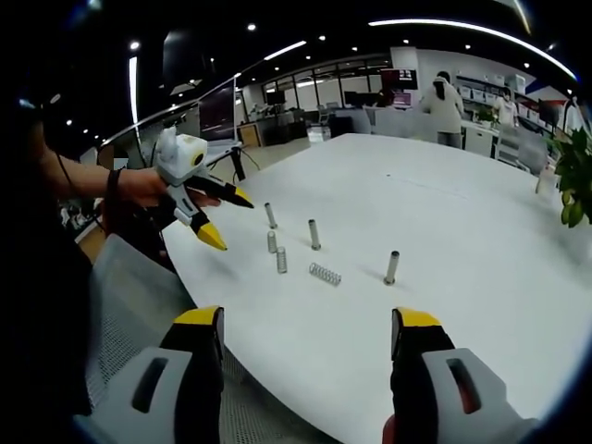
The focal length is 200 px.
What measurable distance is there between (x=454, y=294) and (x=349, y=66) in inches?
256.84

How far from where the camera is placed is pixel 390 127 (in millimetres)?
1089

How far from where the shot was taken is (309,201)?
1.595ft

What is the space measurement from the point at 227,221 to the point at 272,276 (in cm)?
24.2

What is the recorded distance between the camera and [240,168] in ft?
2.72

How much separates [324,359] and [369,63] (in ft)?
21.57

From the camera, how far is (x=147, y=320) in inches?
7.59

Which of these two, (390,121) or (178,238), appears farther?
(390,121)

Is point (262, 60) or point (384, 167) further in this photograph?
point (262, 60)

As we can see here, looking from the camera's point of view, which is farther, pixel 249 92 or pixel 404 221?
pixel 249 92

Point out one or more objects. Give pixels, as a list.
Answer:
- dark ceiling [304, 24]

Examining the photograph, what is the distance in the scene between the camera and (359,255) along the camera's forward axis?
31.2 cm

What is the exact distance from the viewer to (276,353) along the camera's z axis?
0.657 ft

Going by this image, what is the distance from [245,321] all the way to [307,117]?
19.053 ft

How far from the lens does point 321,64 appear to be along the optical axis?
14.706 feet

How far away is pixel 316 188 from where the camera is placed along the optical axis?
54.0 centimetres

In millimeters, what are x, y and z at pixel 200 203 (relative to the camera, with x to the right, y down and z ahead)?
(-180, -40, 309)

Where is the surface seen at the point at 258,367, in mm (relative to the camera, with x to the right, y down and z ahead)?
(-54, 170, 186)
